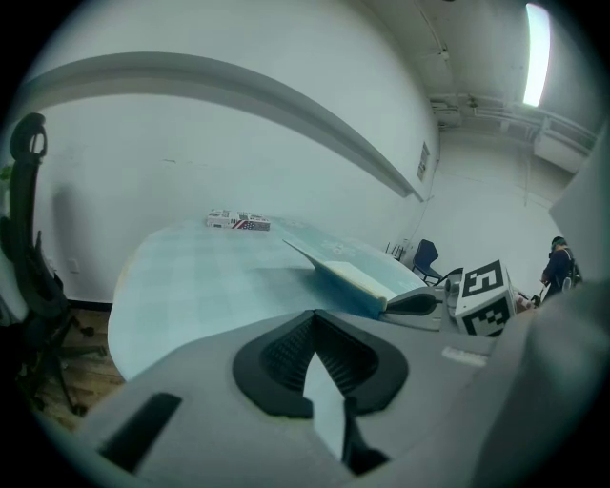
how far away is the spot at pixel (x=196, y=192) from the camera in this shot
A) 133.2 cm B) 64.5 cm
B
Could you estimate how far the spot at pixel (x=386, y=249) is from the camera?
A) 327.6 cm B) 143.6 cm C) 494.7 cm D) 216.9 cm
D
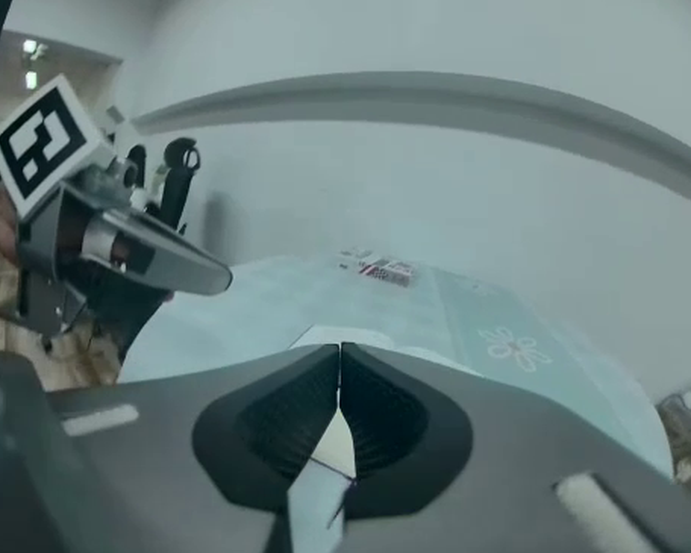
how far away is the spot at pixel (x=393, y=108) from the camera in this shot
A) 39.5 cm B) 168.3 cm C) 81.5 cm
C
Could you estimate how far the spot at pixel (x=490, y=124) is from the camera?
A) 350.3 cm B) 69.4 cm C) 119.1 cm D) 204.2 cm
B
